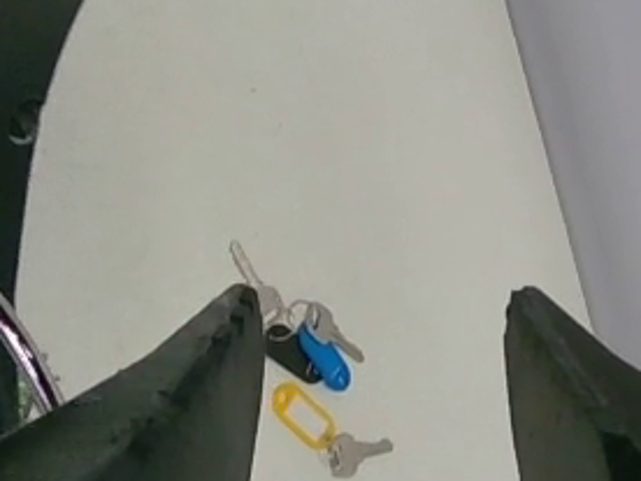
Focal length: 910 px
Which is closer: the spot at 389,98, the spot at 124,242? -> The spot at 124,242.
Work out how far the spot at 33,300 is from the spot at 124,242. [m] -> 0.058 metres.
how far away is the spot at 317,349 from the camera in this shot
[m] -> 0.543 metres.
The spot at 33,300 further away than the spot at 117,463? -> Yes.
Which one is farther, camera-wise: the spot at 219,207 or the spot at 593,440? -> The spot at 219,207.
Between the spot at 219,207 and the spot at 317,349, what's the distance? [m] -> 0.102 metres.
